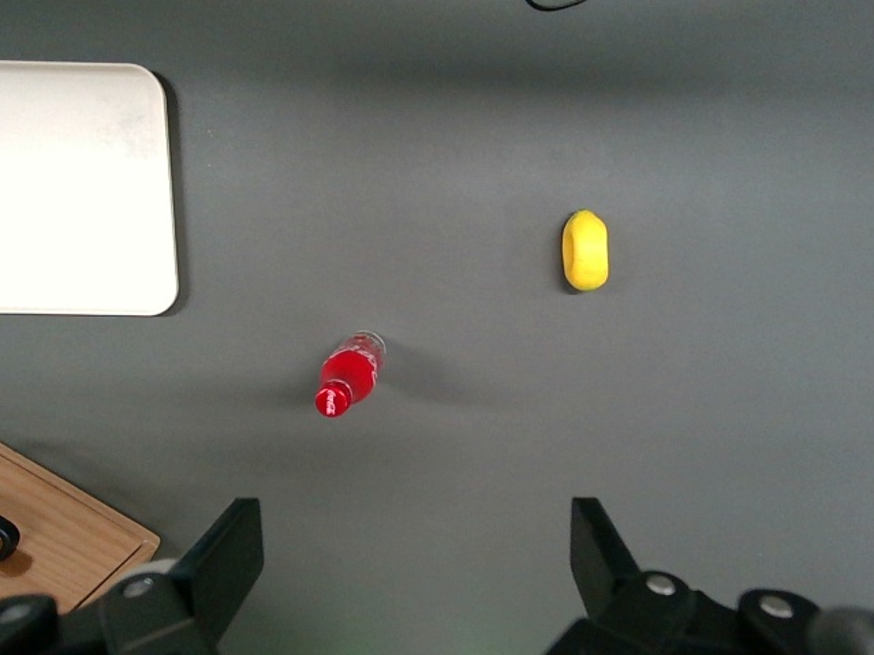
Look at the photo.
* **the yellow lemon seen at [587, 251] distance to camera (millimetres):** 546
* **object length the yellow lemon seen at [587, 251] (millimetres):** 88
* **camera proximity the red bottle seen at [348, 377] vs the cabinet seen at [55, 539]:** red bottle
